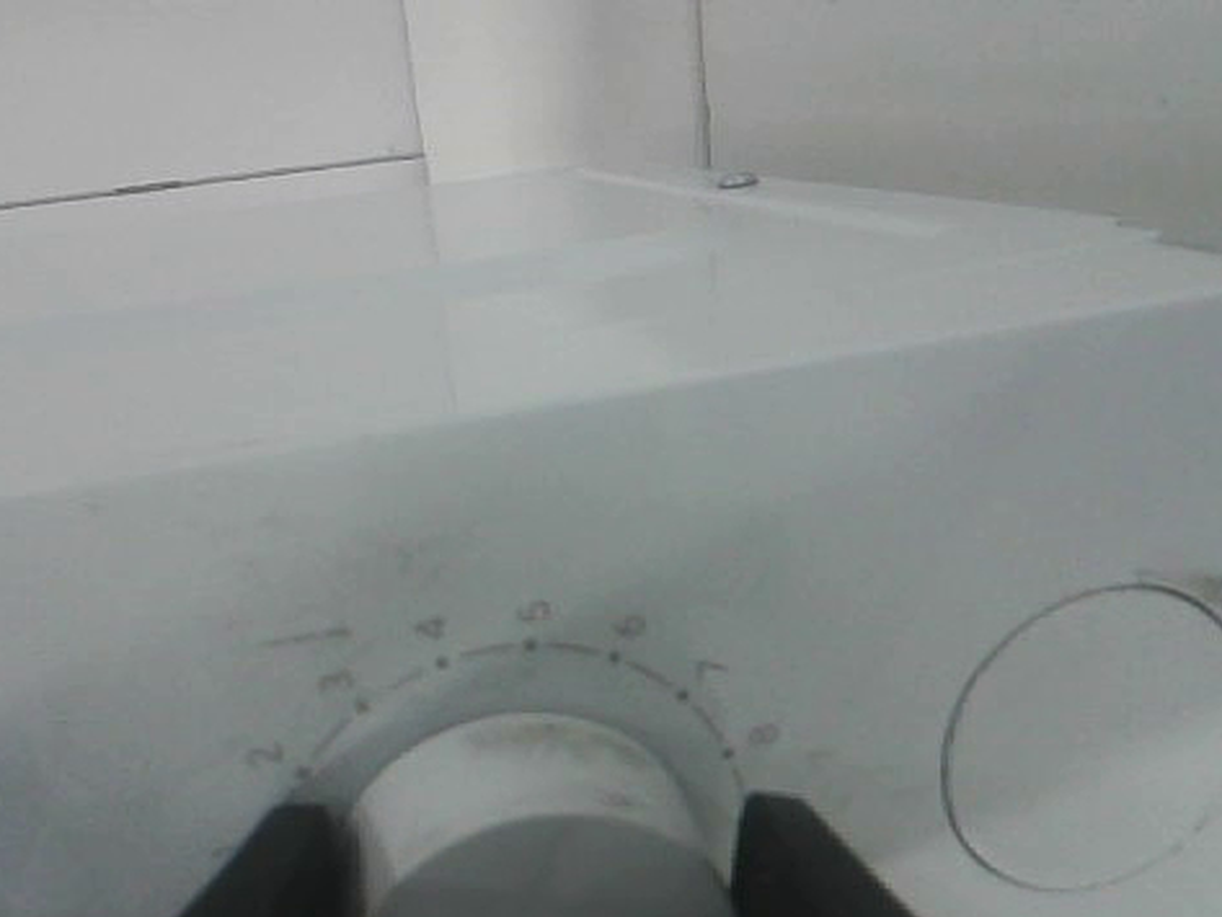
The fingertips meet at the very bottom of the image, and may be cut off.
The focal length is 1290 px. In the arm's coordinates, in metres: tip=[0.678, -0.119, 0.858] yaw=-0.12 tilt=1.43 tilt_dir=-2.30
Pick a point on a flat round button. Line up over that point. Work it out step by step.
Flat round button: at (1091, 734)
Where the gripper would land: (525, 905)
Gap right in the image ~ -0.003 m
Gap up in the image ~ -0.010 m (measured parallel to the ground, though from here the point appears above the landing spot)
Image right, in the arm's axes = (cos(yaw), sin(yaw)) = (cos(-0.12), sin(-0.12)) = (0.993, -0.120)
Image up, in the arm's axes = (-sin(yaw), cos(yaw)) = (0.120, 0.993)
Move = gap right * image right + gap up * image up = -0.003 * (0.993, -0.120) + (-0.010) * (0.120, 0.993) = (-0.004, -0.010) m
Goal = tip + move = (0.678, -0.119) + (-0.004, -0.010) = (0.674, -0.129) m
Distance to move = sqrt((-0.004)**2 + (-0.010)**2) = 0.011 m
Lined up before the move (within 0.02 m)? 0.011 < 0.02, so yes
